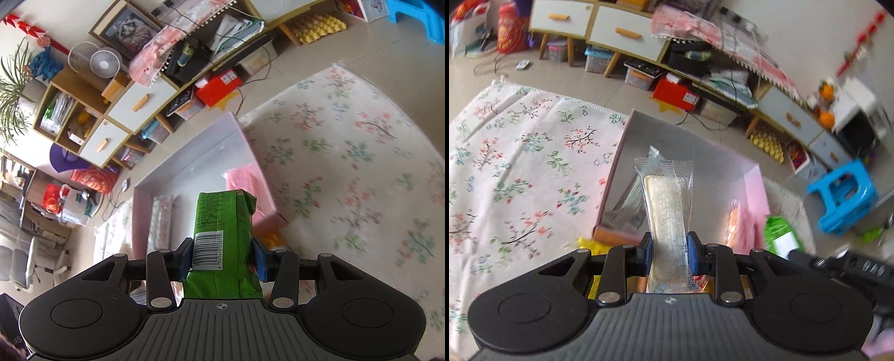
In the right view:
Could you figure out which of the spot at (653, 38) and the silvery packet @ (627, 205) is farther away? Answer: I'd go with the spot at (653, 38).
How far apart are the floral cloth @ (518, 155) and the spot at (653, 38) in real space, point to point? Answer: Looks like 81.1 cm.
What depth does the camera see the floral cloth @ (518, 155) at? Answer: 21.8 cm or so.
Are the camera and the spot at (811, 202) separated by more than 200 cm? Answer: No
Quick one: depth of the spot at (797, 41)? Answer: About 78.4 cm from the camera.
